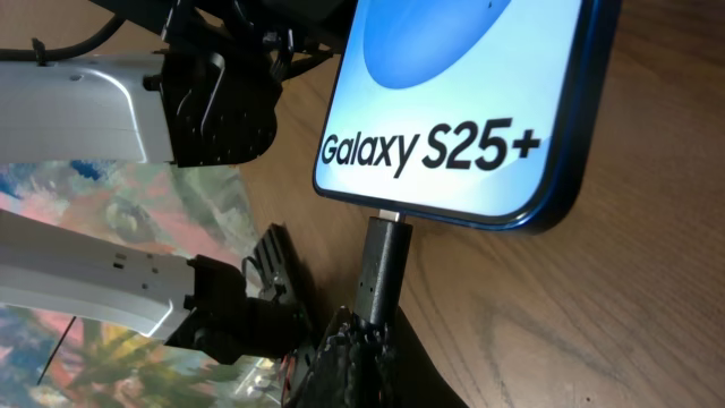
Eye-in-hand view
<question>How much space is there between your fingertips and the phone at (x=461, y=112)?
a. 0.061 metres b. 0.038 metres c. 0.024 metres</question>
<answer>a</answer>
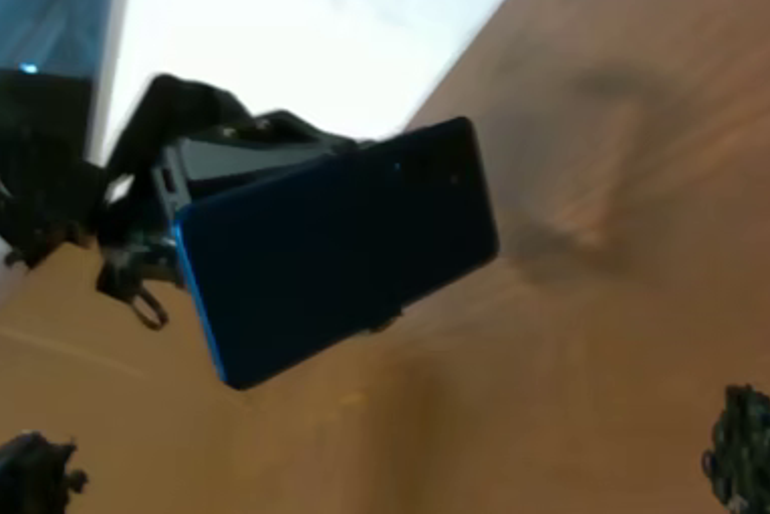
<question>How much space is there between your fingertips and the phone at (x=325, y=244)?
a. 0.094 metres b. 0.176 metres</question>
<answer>b</answer>
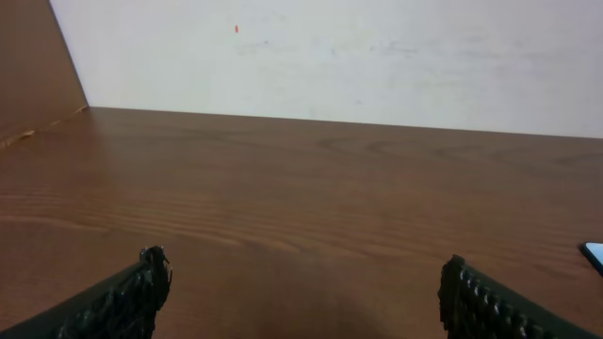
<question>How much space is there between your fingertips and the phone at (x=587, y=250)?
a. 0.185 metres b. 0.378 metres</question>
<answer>b</answer>
